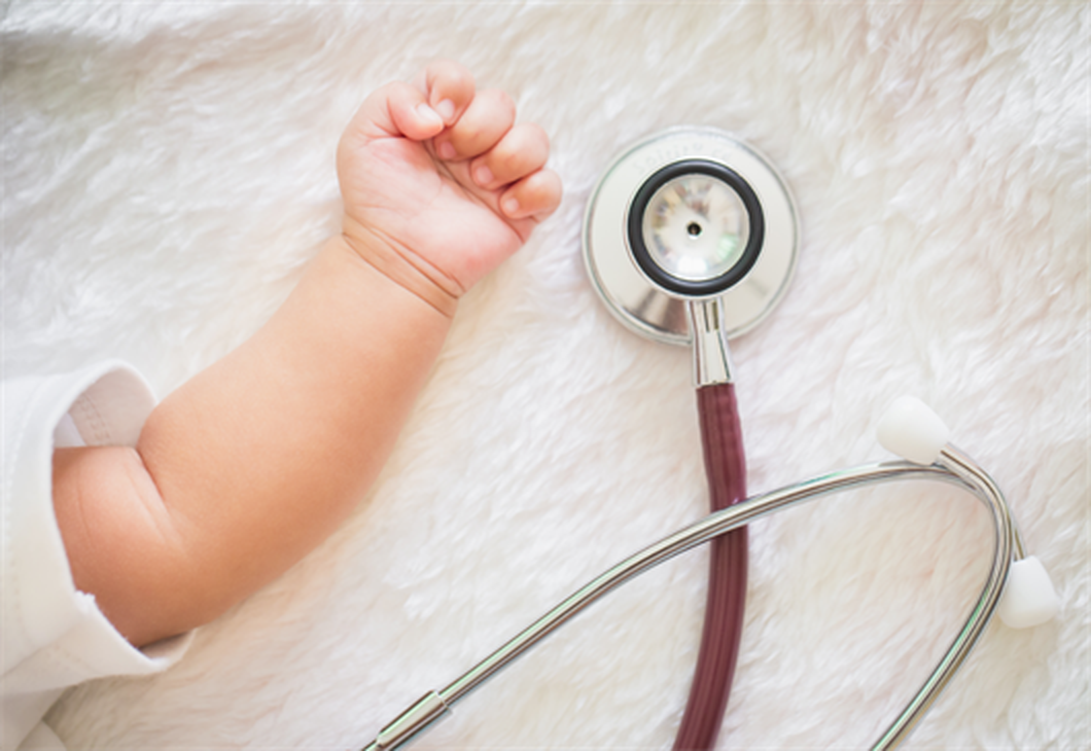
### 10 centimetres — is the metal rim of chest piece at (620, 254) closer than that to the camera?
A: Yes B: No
B: No

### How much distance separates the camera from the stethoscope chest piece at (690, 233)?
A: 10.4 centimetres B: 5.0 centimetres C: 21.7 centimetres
C: 21.7 centimetres

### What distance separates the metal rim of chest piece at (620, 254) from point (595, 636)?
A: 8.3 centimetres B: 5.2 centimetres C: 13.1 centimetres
A: 8.3 centimetres

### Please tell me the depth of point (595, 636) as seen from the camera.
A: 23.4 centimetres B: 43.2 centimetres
A: 23.4 centimetres

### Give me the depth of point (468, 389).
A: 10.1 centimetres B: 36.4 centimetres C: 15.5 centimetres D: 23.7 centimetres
D: 23.7 centimetres

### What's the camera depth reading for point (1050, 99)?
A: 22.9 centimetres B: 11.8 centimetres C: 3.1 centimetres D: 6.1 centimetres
A: 22.9 centimetres

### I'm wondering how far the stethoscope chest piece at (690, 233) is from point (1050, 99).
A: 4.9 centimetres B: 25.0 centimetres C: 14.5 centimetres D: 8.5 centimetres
D: 8.5 centimetres

